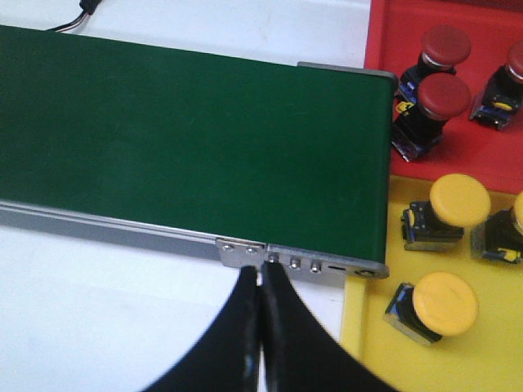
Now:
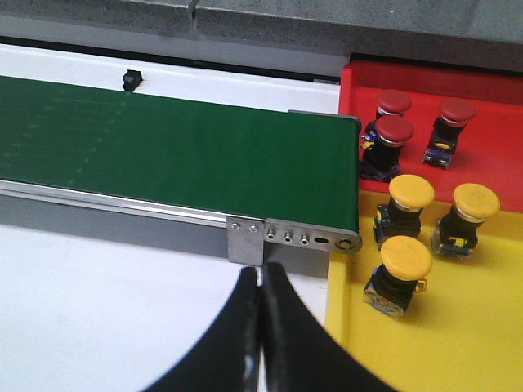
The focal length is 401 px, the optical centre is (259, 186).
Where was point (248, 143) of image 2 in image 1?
[244, 120]
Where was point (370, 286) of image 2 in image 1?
[393, 310]
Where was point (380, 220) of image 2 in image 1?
[412, 225]
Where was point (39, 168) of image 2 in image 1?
out of view
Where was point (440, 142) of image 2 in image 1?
[499, 101]
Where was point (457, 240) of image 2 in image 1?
[508, 252]
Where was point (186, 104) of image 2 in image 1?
[160, 55]
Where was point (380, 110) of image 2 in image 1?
[424, 57]
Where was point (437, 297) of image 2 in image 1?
hidden
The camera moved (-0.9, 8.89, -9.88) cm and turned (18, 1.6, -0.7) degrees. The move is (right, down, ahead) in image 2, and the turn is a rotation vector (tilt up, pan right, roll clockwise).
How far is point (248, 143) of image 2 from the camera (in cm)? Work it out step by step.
Match in image 1: (244, 120)
Lens distortion: small
Corrected for the turn = (244, 120) rotated by (-18, -1.6, 0.7) degrees = (233, 247)
Parallax in y = 247 - 143 = 104 px
Pixels from centre = 247 - 186 = 61 px
Depth = (focal length · move down - pixels from centre · move ahead) / parallax = (401 · 8.89 - 61 · (-9.88)) / 104 = (3564.89 - (-602.68)) / 104 = 4167.57 / 104 = 40.1 cm
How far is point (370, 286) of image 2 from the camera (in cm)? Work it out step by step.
Match in image 1: (393, 310)
Lens distortion: small
Corrected for the turn = (393, 310) rotated by (-18, -1.6, 0.7) degrees = (399, 468)
Parallax in y = 468 - 286 = 182 px
Pixels from centre = 468 - 186 = 282 px
Depth = (focal length · move down - pixels from centre · move ahead) / parallax = (401 · 8.89 - 282 · (-9.88)) / 182 = (3564.89 - (-2786.16)) / 182 = 6351.05 / 182 = 34.9 cm
